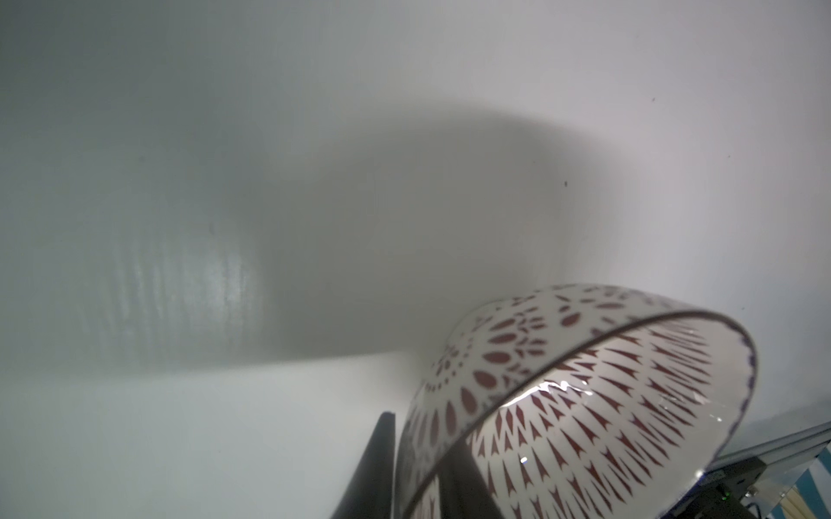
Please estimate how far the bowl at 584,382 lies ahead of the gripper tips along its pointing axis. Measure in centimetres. About 2.8 centimetres
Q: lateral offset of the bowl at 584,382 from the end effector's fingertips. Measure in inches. Right 2.9 inches
